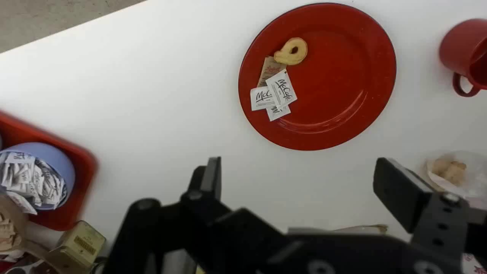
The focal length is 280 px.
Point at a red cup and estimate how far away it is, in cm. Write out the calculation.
Pixel: (464, 44)
Endpoints: (463, 21), (463, 96)
Apparent size = 96 - 21 = 75 px
Actual size ≈ 11.4 cm
Depth = focal length * actual size / apparent size = 280 * 11.4 / 75 = 42.6 cm
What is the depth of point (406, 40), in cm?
45.0
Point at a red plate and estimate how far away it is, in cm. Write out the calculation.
Pixel: (344, 75)
Endpoints: (260, 133), (373, 19)
Apparent size = sqrt((373 - 260)^2 + (133 - 19)^2) = 161 px
Actual size ≈ 25.9 cm
Depth = focal length * actual size / apparent size = 280 * 25.9 / 161 = 45.0 cm
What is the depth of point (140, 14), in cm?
44.6
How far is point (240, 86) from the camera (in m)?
0.483
